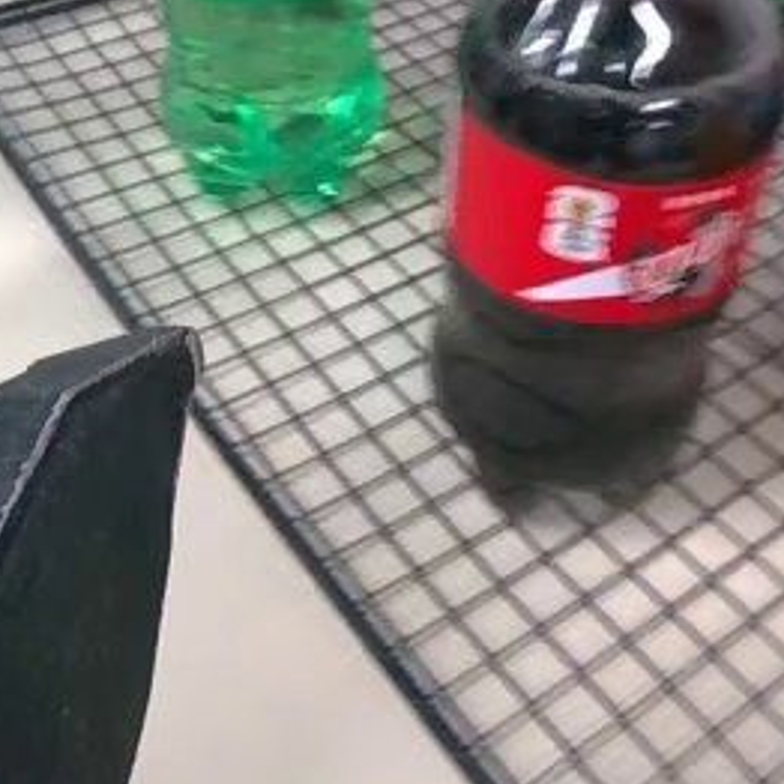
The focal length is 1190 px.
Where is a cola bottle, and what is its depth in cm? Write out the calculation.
Location: (617, 121)
Opposite edges: (458, 99), (780, 126)
Size in the image = √((780 - 458)² + (126 - 99)²) = 323 px
Actual size ≈ 5.8 cm
Distance from the camera = focal length × actual size / size in the image = 1190 × 5.8 / 323 = 21.4 cm
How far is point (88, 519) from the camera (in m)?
0.076
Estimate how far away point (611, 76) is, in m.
0.201
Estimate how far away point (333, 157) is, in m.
0.335
